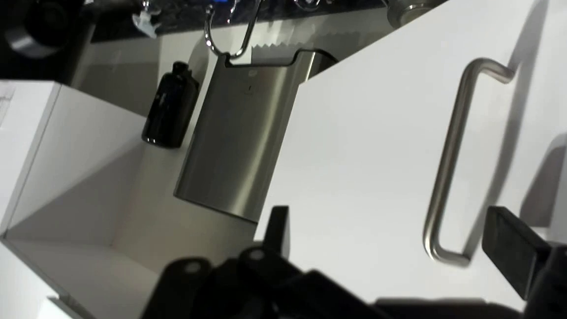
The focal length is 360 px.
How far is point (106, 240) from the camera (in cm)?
129.8
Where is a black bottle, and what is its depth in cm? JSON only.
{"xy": [172, 108], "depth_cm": 121.7}
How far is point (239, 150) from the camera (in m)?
0.80
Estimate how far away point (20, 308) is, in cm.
78.4
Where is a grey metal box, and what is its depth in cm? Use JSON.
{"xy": [236, 138], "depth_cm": 81.4}
